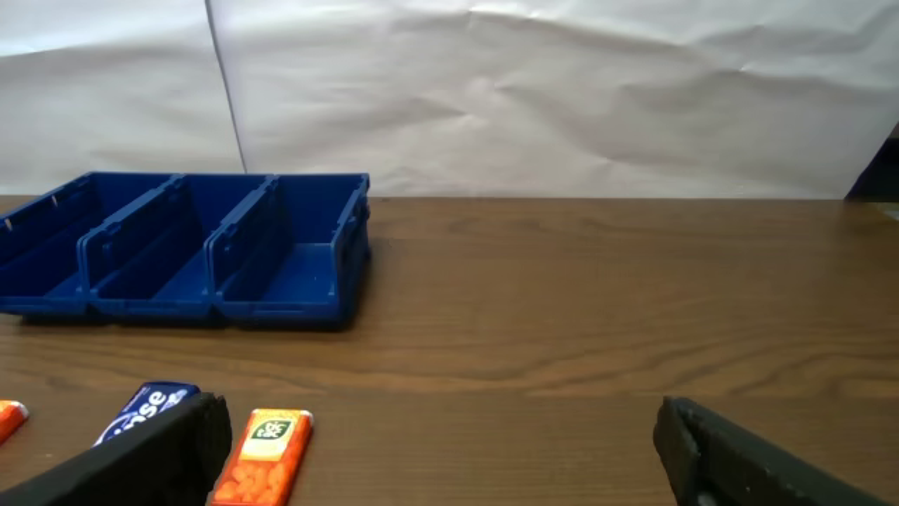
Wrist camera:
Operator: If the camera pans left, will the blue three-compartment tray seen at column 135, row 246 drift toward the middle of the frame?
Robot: Yes.
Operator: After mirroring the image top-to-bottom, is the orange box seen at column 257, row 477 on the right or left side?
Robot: Left.
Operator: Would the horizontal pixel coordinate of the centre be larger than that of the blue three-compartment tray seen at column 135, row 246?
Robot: Yes.
